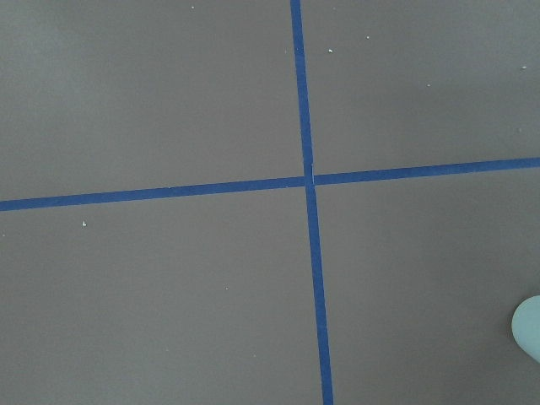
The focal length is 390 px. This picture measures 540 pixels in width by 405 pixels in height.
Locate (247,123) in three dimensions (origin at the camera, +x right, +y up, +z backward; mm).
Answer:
(-22, 80, -388)

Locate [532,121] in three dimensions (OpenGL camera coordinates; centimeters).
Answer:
(25.5, 8.0, -37.9)

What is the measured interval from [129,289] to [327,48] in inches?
12.13

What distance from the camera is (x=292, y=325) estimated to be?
0.38 metres

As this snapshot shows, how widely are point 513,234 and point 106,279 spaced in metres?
0.40

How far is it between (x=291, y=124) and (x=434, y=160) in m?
0.14

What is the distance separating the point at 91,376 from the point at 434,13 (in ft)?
1.61

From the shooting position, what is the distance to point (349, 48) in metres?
0.39

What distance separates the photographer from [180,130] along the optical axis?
0.39 metres

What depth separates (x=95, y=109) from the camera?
1.289 ft

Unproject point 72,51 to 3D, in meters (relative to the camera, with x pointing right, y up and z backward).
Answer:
(-0.201, 0.154, -0.396)

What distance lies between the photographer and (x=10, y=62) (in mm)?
397

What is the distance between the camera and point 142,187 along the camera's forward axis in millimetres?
388

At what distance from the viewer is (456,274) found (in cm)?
37.6

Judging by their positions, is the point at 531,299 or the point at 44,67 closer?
the point at 531,299

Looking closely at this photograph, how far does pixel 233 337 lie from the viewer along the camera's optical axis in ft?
1.24

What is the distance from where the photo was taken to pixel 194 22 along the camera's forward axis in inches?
15.49

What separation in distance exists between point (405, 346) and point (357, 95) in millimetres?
247

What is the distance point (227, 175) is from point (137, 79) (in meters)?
0.13
